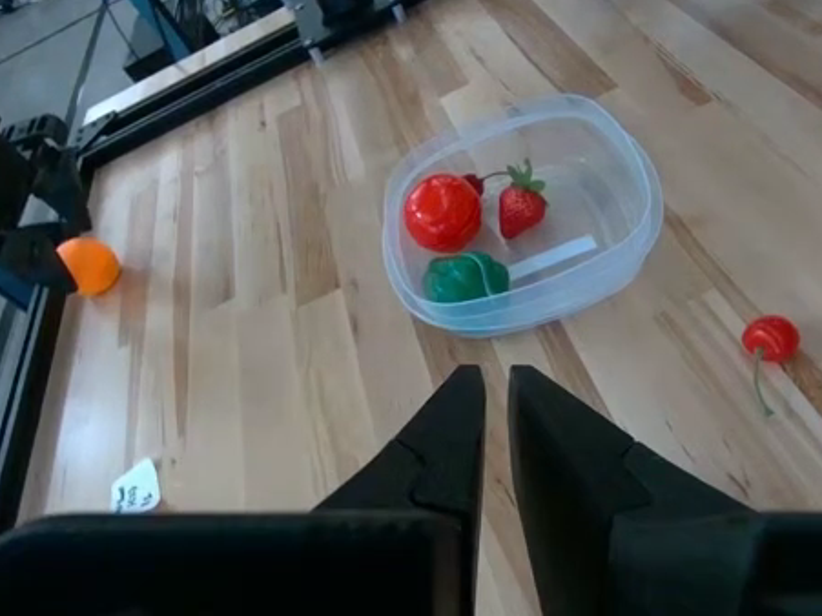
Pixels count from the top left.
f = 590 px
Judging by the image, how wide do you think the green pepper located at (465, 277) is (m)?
0.030 m
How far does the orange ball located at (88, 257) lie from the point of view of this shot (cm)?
52.0 cm
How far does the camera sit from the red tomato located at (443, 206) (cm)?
39.6 cm
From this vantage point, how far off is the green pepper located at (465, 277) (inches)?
14.0 in
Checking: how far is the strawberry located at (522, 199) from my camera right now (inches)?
15.5 in
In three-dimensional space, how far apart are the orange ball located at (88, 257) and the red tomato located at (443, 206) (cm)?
34.1 cm
